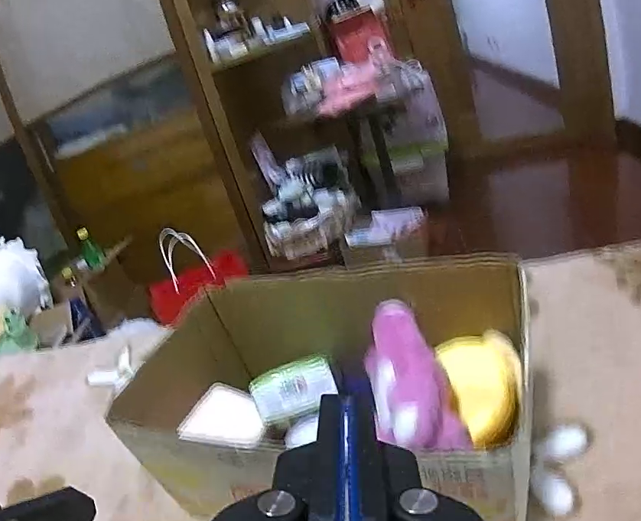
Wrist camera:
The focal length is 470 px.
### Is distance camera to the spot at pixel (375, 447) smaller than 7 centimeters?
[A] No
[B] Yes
[A] No

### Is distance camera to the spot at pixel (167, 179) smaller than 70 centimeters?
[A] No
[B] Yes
[A] No

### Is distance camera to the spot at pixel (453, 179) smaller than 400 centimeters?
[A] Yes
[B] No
[A] Yes

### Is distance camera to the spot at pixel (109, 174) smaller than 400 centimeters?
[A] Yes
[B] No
[A] Yes

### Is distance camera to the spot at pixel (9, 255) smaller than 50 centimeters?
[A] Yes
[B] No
[B] No

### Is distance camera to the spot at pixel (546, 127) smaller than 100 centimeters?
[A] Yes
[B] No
[B] No

